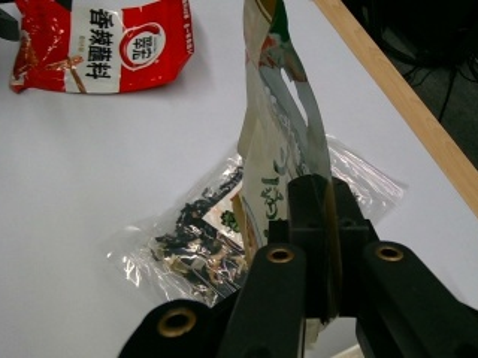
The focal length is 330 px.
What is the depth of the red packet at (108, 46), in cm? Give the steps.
Real size ≈ 19.3 cm
Endpoints: (21, 46), (193, 46)
Size in pixels = 193 − 21 = 172 px
Depth = focal length × real size ÷ size in pixels = 330 × 19.3 ÷ 172 = 37.0 cm
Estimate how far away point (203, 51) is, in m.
0.454
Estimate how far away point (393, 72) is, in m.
0.539
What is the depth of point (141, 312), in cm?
28.6
